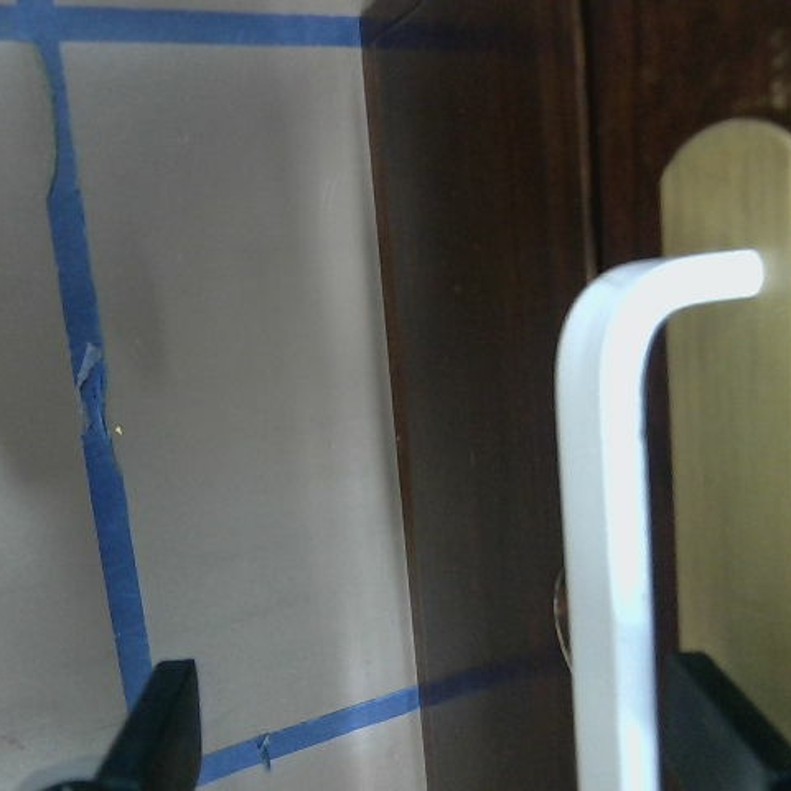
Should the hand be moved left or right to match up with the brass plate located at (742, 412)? Right, no doubt.
